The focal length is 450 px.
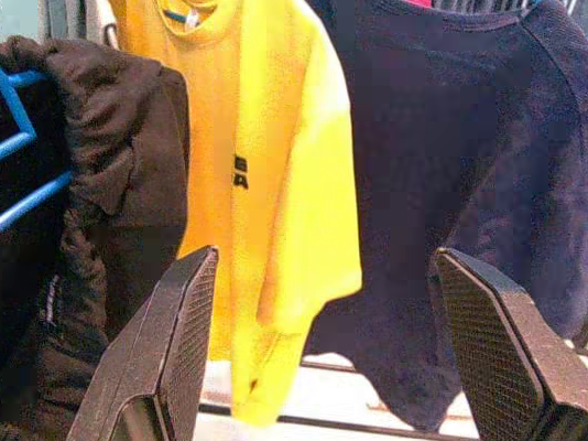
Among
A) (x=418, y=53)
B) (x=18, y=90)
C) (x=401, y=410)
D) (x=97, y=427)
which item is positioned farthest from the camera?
(x=401, y=410)

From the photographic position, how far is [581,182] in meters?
0.290

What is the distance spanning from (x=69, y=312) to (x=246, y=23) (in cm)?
21.6

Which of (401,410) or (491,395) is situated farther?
(401,410)

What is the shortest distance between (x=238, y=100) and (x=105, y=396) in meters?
0.275

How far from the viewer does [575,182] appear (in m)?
0.292

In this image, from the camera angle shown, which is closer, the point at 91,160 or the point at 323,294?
the point at 91,160

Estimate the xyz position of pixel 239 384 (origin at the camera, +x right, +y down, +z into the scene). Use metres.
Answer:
(-0.058, 0.172, 0.471)

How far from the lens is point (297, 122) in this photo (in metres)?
0.296

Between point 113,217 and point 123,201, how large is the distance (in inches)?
0.46

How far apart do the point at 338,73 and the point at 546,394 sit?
0.247 metres

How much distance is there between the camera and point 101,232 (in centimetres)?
26.3

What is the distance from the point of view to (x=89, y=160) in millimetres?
244

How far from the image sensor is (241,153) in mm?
334

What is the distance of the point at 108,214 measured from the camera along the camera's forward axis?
261mm

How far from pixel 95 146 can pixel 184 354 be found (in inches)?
8.00

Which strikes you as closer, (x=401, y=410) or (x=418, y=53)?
(x=418, y=53)

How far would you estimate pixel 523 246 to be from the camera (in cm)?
32.9

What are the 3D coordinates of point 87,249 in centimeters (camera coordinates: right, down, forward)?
(-11.9, 1.7, 25.3)

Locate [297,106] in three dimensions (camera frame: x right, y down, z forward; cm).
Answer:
(0.3, -8.1, 31.0)

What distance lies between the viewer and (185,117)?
0.324 meters

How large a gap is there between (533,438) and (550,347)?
15 millimetres

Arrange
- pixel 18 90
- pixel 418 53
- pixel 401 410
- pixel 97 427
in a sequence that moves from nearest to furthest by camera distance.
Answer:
pixel 97 427 → pixel 18 90 → pixel 418 53 → pixel 401 410
